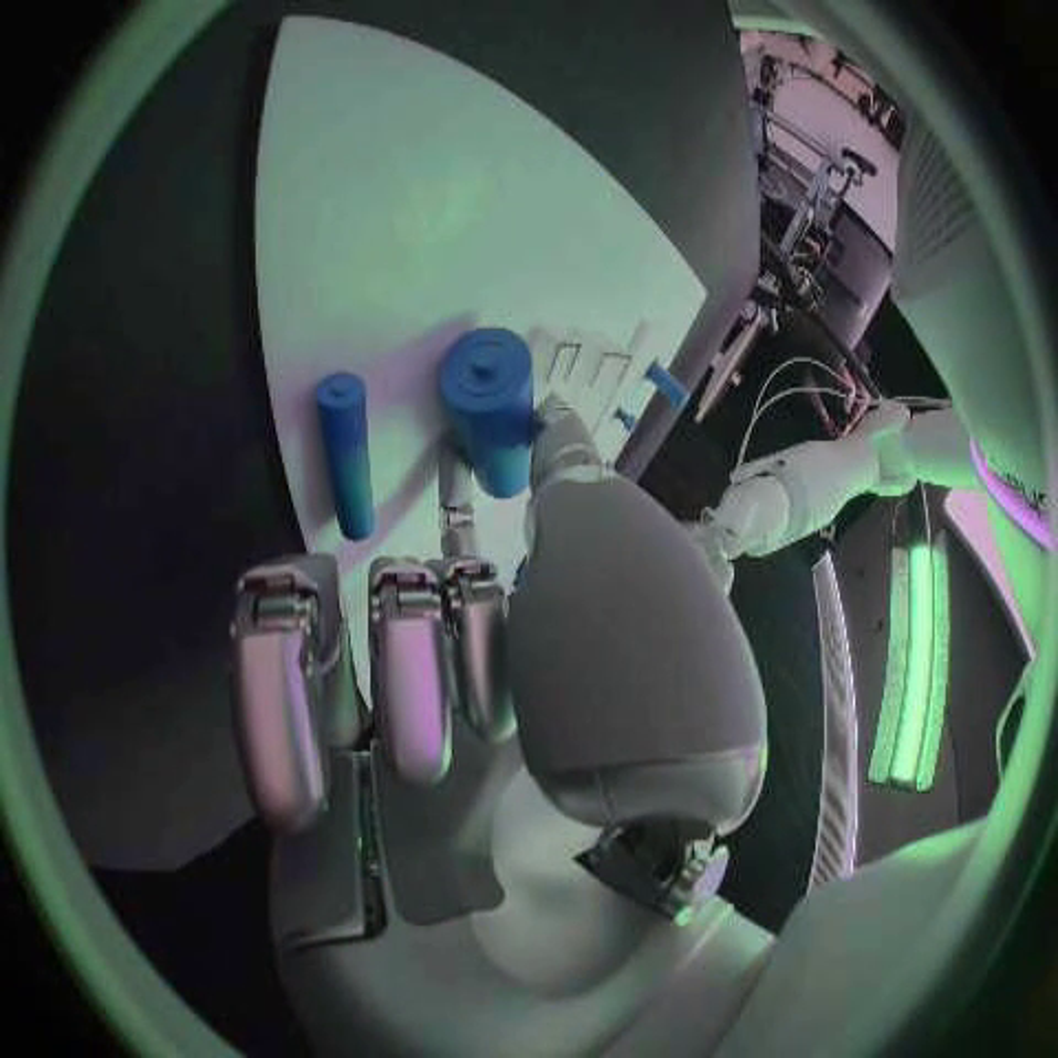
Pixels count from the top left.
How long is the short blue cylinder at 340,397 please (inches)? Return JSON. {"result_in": 1.8}
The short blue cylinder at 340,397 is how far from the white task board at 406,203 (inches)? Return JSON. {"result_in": 1.8}
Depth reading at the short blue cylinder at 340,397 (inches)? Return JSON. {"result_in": 2.7}
